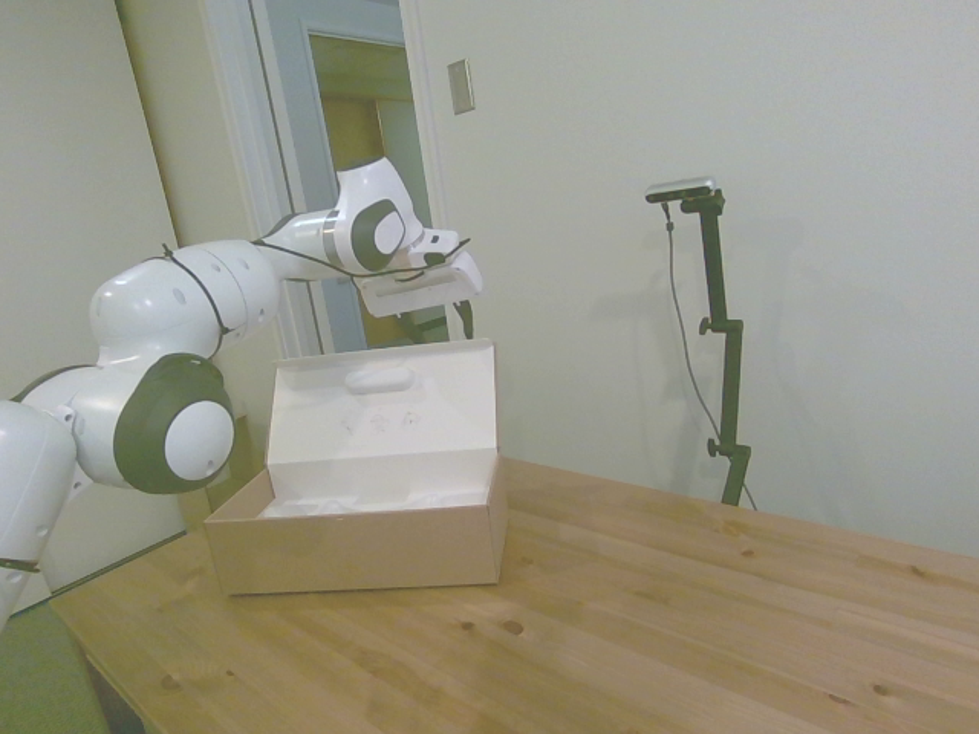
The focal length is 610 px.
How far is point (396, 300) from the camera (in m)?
0.983
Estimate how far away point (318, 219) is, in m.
0.818
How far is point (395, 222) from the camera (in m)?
0.827
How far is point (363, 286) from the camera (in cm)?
97.4
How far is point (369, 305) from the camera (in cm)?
99.7
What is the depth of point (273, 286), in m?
0.645
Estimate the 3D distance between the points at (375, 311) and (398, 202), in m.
0.212
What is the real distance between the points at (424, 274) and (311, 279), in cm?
17.3
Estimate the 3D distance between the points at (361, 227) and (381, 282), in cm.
18.3
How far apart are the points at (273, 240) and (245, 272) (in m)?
0.218
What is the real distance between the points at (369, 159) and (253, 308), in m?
0.320
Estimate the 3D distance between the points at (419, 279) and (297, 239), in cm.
19.4
